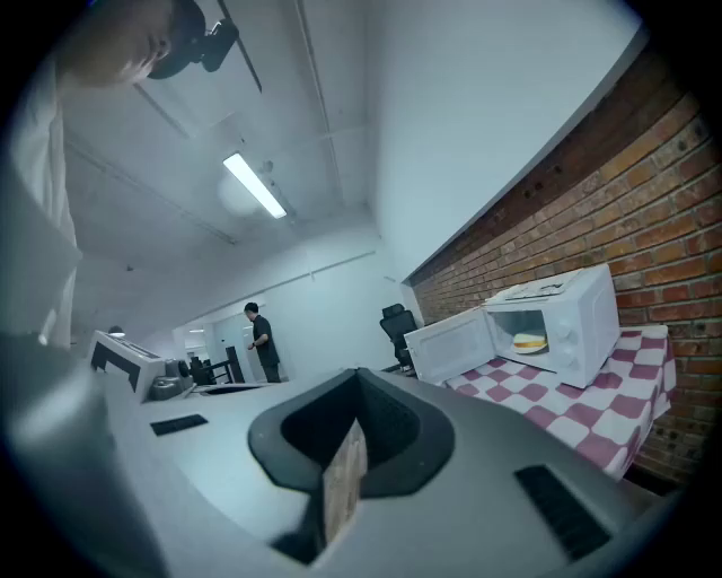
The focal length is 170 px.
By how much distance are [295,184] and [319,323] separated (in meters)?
2.364

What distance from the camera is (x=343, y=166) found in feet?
7.161

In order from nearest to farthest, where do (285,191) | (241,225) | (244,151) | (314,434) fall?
(314,434) < (244,151) < (285,191) < (241,225)

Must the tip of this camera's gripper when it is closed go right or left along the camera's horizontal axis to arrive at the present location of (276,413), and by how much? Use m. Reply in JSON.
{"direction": "left", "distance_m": 0.027}

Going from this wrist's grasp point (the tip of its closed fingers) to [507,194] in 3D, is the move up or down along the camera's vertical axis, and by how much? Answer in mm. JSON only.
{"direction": "up", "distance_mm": 510}

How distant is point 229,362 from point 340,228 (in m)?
3.487

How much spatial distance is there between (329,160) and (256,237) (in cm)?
226.2

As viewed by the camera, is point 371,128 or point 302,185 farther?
point 302,185

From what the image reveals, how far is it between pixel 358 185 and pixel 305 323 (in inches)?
103.73

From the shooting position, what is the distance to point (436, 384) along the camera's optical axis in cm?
63.3

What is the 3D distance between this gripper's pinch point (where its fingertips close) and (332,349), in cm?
308.0

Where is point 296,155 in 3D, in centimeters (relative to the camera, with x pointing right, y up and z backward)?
(-84.8, 169.6, -180.3)

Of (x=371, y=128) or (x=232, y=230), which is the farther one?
(x=232, y=230)

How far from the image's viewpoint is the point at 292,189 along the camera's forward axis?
2380 mm

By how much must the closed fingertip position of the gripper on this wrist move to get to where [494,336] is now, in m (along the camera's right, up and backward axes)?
(0.581, -0.164, -0.509)

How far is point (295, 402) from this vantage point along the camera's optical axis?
64 millimetres

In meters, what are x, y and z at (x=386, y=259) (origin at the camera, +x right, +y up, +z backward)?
(0.446, 0.508, -3.086)

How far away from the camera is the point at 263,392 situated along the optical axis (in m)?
0.069

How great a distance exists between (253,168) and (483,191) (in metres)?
2.136

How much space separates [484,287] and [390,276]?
201.9cm

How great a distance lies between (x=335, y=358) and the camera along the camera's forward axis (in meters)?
2.919

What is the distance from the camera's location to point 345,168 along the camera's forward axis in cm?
224.0

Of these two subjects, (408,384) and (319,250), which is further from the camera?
(319,250)

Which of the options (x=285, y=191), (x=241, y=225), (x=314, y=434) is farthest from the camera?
(x=241, y=225)

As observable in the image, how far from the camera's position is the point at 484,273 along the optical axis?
1.029 meters

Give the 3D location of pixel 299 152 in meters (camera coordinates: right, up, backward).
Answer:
(-0.796, 1.707, -1.781)

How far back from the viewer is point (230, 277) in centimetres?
314.4
